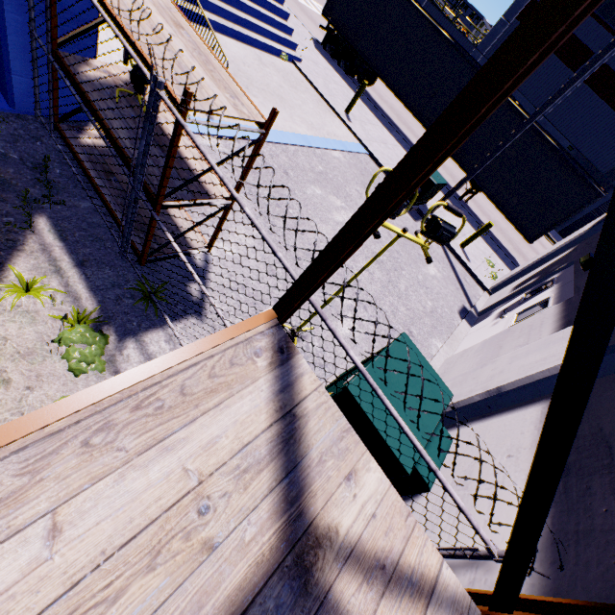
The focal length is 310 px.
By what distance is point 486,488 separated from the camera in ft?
7.80

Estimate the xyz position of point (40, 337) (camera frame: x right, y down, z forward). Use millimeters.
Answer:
(-2595, 295, 2992)

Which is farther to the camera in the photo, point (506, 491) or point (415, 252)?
point (415, 252)

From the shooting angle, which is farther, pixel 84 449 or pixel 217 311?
pixel 217 311

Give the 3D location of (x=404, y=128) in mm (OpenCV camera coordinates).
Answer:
(5589, -10372, 17797)

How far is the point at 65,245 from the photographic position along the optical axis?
3.60 m

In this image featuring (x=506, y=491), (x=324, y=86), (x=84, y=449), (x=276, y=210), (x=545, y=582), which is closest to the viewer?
(x=84, y=449)

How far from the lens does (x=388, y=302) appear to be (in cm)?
674

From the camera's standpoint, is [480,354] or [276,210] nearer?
[480,354]

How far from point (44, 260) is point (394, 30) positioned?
17.4 meters

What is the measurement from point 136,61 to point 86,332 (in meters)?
2.43

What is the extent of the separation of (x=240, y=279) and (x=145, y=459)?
3857mm

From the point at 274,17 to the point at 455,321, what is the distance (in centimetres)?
1270

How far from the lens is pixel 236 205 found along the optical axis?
18.6 feet

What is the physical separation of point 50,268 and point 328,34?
751 inches

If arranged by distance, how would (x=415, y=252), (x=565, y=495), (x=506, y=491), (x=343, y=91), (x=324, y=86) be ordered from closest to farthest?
(x=565, y=495), (x=506, y=491), (x=415, y=252), (x=324, y=86), (x=343, y=91)

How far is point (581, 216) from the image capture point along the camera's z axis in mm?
27438

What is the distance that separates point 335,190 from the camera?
8.27 meters

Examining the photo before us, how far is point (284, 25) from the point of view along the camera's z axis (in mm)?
11805

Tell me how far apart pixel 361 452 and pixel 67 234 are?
411cm

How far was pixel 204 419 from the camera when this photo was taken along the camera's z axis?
4.10ft

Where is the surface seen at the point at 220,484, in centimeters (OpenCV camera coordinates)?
(-33, 67, 116)

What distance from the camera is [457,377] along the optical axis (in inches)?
173
